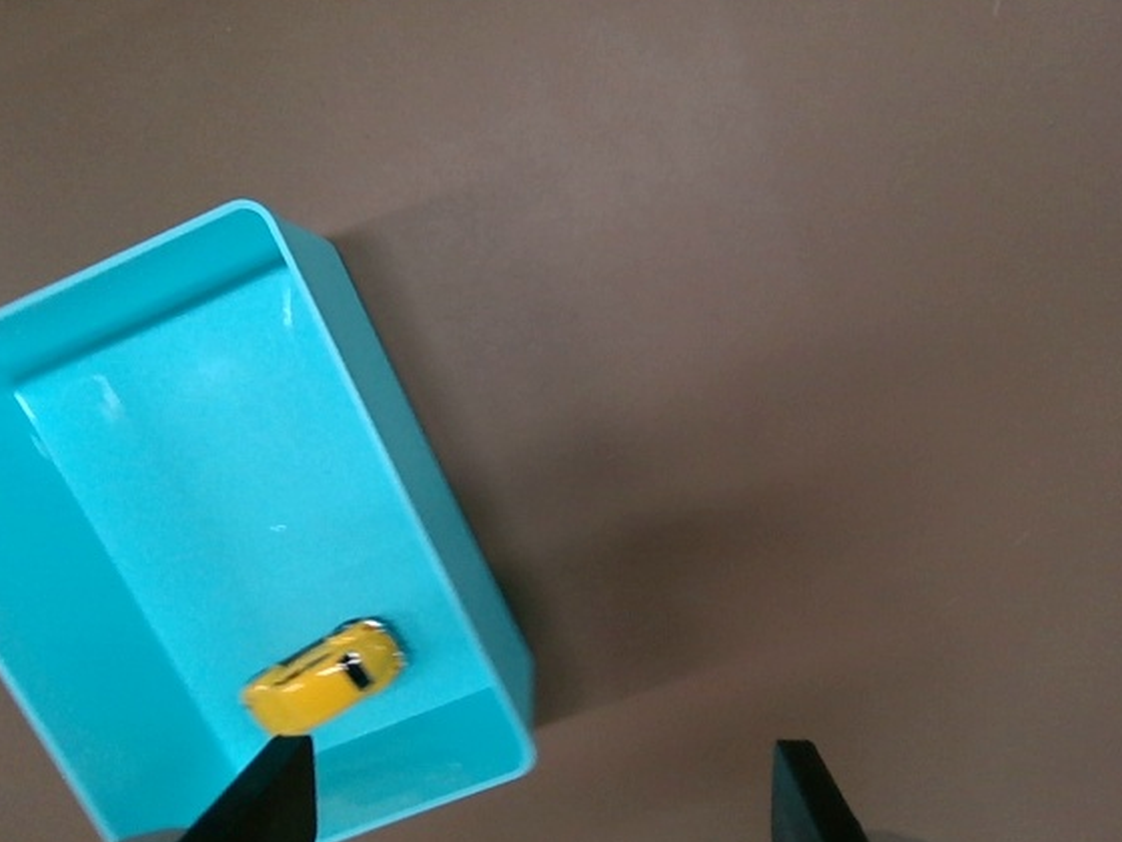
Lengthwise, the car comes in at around 0.100 m.
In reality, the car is 0.046 m wide.
